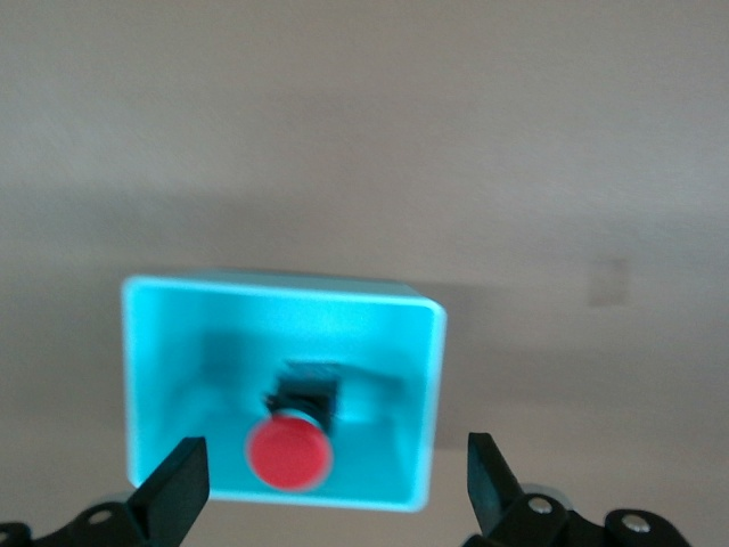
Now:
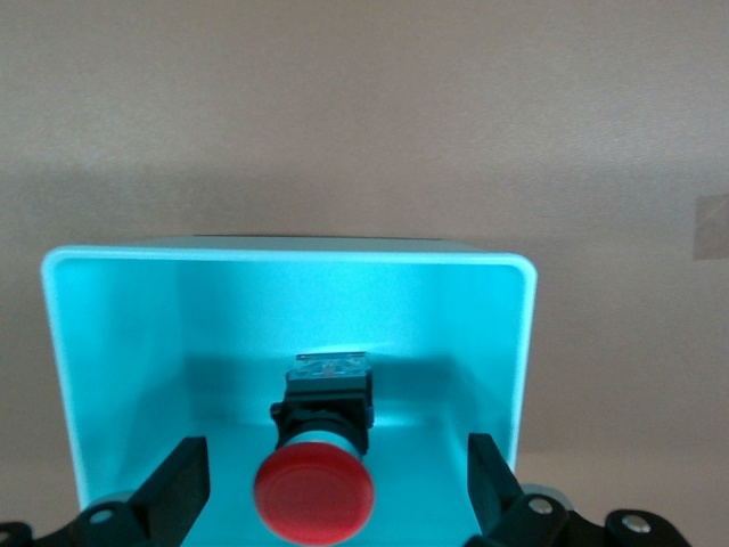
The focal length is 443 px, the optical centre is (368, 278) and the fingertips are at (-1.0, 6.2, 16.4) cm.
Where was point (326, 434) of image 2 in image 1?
[301, 414]
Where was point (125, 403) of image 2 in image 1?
[165, 390]
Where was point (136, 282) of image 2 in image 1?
[180, 304]
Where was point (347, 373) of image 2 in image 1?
[322, 377]
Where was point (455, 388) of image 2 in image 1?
[400, 394]
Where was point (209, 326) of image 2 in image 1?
[225, 338]
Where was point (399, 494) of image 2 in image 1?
[353, 467]
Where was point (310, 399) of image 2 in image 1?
[293, 392]
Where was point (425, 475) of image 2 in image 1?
[374, 456]
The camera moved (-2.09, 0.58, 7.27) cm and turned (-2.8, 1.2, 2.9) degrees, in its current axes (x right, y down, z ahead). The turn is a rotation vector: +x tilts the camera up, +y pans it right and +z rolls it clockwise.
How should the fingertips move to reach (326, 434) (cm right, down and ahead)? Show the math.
Same point in image 1: (301, 414)
Lens distortion: small
With the camera's turn undone = (301, 414) rotated by (2.8, -1.2, -2.9) degrees = (299, 394)
Shift in y = 394 - 434 = -40 px
Pixels from centre = 394 - 278 = 116 px
Depth = (focal length × move down - pixels from centre × move ahead) / shift = (443 × 0.58 - 116 × 7.27) / (-40) = (256.94 - 843.32) / (-40) = -586.38 / (-40) = 14.7 cm
Right of the camera = (x - centre x) × depth / focal length = (326 - 368) × 14.7 / 443 = -1.4 cm
Down from the camera = (y - centre y) × depth / focal length = (434 - 278) × 14.7 / 443 = 5.2 cm
From the fingertips = (right, down, depth) - fingertips = (-1.4, 5.2, 14.7) - (-1.0, 6.2, 16.4) = (-0.4, -1.0, -1.7) cm
Would the fingertips close on that exact spot? maybe
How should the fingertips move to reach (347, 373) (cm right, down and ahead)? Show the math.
Same point in image 1: (322, 377)
Lens distortion: small
With the camera's turn undone = (322, 377) rotated by (2.8, -1.2, -2.9) degrees = (318, 357)
Shift in x = 318 - 347 = -29 px
Pixels from centre = 318 - 368 = -50 px
Depth = (focal length × move right - pixels from centre × move ahead) / shift = (443 × (-2.09) - (-50) × 7.27) / (-29) = (-925.87 - (-363.5)) / (-29) = -562.37 / (-29) = 19.4 cm
Right of the camera = (x - centre x) × depth / focal length = (347 - 368) × 19.4 / 443 = -0.9 cm
Down from the camera = (y - centre y) × depth / focal length = (373 - 278) × 19.4 / 443 = 4.2 cm
From the fingertips = (right, down, depth) - fingertips = (-0.9, 4.2, 19.4) - (-1.0, 6.2, 16.4) = (0.1, -2.0, 3.0) cm
Would the fingertips close on that exact spot? no
